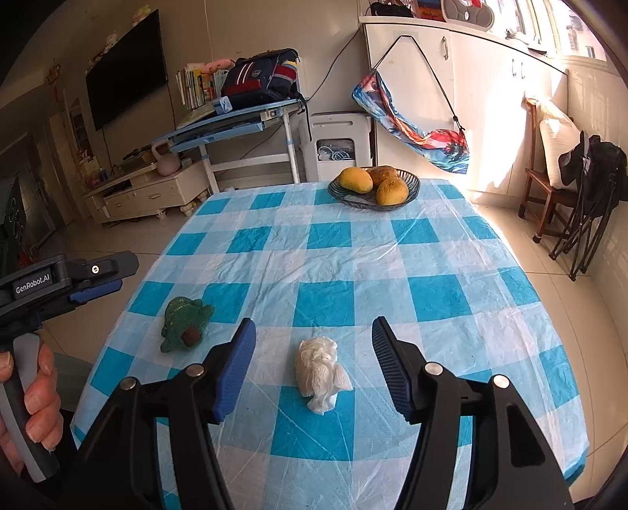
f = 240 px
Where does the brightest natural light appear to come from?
It comes from the windows at the upper right.
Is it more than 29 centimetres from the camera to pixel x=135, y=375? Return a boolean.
false
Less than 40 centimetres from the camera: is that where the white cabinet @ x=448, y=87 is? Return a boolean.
false
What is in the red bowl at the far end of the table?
The bowl is dark rather than red, and it holds yellowish-brown fruit.
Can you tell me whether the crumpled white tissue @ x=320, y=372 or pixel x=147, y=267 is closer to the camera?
the crumpled white tissue @ x=320, y=372
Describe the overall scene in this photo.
A table with a checked cover stands in a tiled room, with a few small items on it and a pair of dark gripper jaws in the foreground. A hand holds another gripper device at the left. Cabinets, a chair, bags, books and a wall-mounted screen fill the background.
